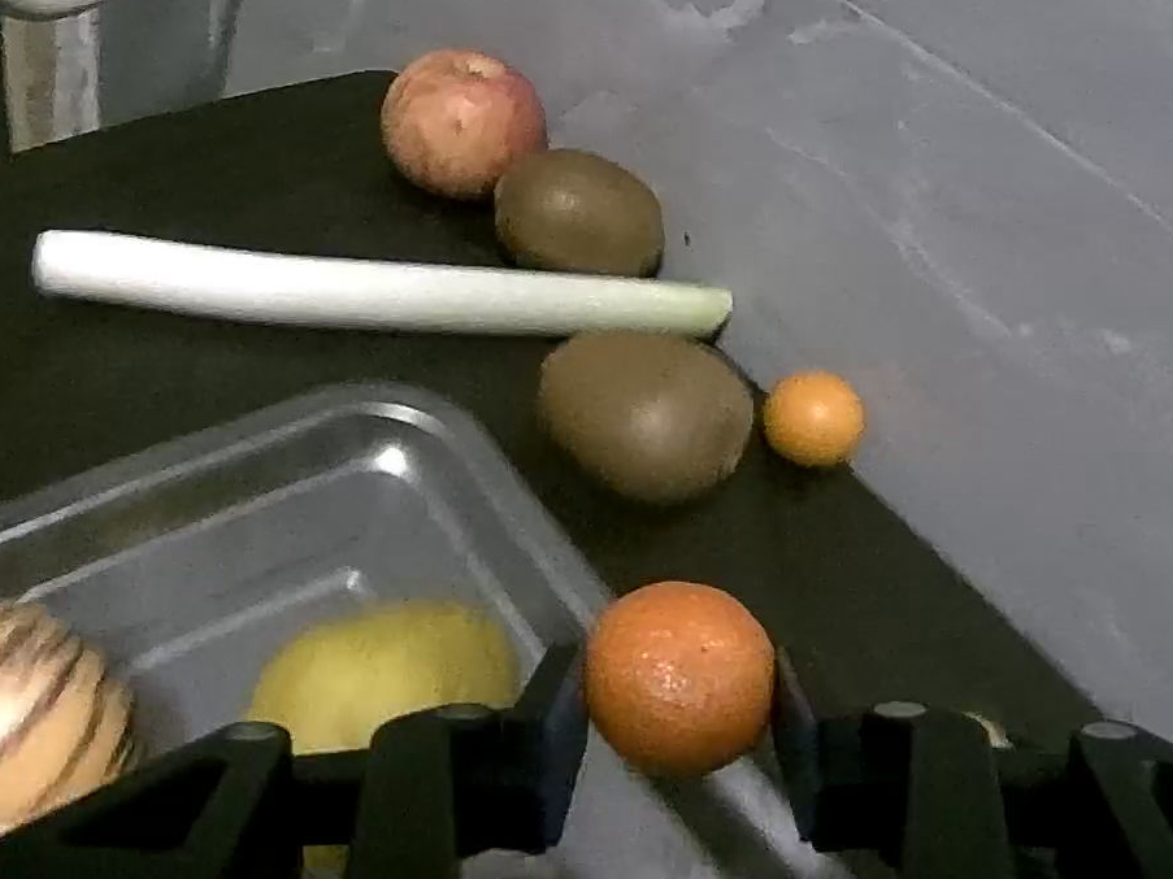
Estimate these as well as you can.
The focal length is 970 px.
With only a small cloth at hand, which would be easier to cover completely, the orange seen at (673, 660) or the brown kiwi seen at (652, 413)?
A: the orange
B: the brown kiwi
A
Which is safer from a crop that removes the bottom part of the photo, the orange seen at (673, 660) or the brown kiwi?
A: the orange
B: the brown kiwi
B
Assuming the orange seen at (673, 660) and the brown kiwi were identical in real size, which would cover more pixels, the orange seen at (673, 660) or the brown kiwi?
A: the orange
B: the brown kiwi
A
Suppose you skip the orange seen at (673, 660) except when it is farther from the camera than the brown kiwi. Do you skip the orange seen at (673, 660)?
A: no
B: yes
B
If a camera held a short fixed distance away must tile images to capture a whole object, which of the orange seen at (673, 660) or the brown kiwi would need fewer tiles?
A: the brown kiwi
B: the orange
B
